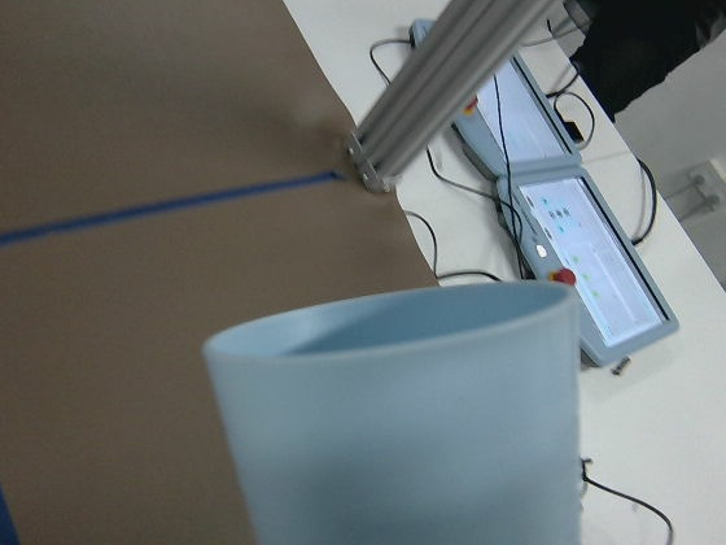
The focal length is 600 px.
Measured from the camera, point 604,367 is 81 cm away.
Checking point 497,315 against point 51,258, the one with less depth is point 497,315.
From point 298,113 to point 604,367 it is 53 cm.
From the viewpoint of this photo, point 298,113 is 61 cm away.
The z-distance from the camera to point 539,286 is 17 cm.
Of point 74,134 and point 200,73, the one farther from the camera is point 200,73.
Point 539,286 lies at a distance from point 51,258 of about 38 cm.
